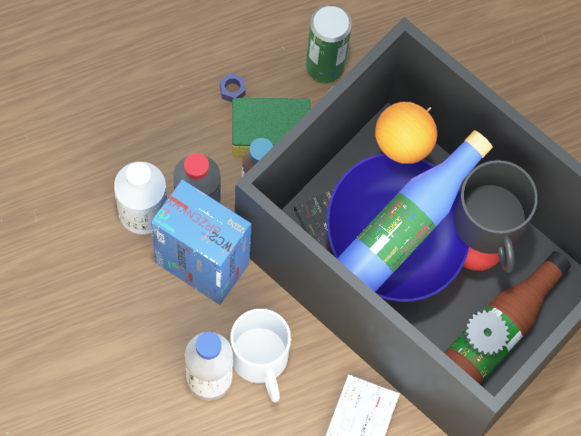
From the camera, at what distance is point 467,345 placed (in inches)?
80.86

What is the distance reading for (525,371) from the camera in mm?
1892

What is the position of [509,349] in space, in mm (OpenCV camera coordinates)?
(273, 163, 2083)

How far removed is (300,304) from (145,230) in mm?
220

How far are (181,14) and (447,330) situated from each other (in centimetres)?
56.2

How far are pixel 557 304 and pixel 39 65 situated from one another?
754mm

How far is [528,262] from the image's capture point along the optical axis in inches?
85.26

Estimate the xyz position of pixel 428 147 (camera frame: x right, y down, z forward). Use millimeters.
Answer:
(166, -85, 2017)

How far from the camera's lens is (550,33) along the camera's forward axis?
2282mm

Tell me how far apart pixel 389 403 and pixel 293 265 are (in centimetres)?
21.4

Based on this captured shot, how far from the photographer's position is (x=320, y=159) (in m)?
2.153

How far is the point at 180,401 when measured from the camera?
208.8 centimetres

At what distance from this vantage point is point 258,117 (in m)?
2.178

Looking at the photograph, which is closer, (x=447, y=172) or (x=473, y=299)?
(x=447, y=172)

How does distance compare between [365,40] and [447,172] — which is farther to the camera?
[365,40]

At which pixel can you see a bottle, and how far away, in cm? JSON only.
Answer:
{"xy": [209, 365], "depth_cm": 196.9}

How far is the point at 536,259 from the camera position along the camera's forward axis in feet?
7.111

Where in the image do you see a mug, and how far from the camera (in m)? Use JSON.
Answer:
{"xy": [496, 209], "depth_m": 2.069}
